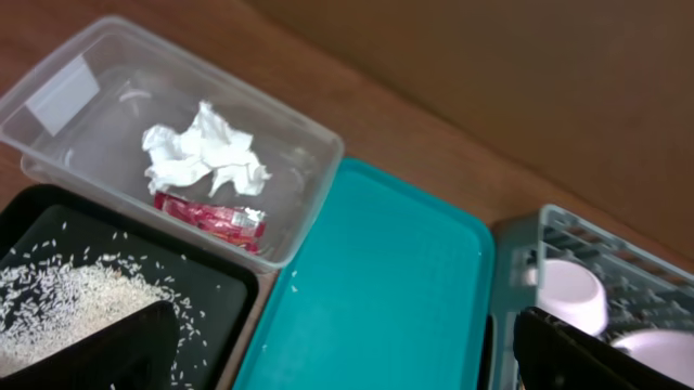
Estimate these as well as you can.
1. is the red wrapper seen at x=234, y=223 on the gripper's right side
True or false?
false
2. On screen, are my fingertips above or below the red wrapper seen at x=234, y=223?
below
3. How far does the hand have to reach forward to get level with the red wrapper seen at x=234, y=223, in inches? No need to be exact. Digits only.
12
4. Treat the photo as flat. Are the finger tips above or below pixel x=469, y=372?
above
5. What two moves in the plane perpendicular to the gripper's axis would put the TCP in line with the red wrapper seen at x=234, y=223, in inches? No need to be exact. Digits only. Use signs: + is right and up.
-6, -6
